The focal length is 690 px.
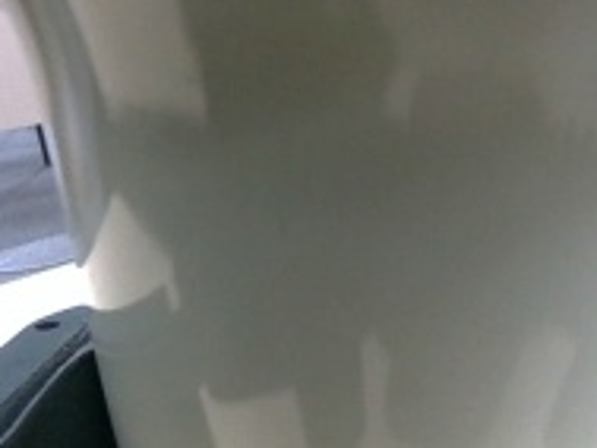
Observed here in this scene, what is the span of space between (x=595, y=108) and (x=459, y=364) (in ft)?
0.07

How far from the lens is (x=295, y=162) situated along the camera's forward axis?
1.77 inches

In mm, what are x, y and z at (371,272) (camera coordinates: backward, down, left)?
(-47, 3, -5)

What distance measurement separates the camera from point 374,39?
0.132ft

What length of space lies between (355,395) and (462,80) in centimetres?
2.6

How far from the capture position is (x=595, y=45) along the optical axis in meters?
0.04

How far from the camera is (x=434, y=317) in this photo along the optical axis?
0.05 metres

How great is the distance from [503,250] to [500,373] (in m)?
0.01

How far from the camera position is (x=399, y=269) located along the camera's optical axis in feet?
0.15

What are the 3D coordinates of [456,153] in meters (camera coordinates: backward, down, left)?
(-0.043, -0.004, -0.010)

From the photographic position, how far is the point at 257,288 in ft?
0.17

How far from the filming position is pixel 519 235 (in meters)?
0.04

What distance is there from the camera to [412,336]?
0.161ft

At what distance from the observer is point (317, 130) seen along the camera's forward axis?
4.3 centimetres

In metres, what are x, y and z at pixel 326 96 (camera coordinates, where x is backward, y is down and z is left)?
(-0.042, -0.008, -0.002)

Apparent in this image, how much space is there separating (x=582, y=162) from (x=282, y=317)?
0.93 inches
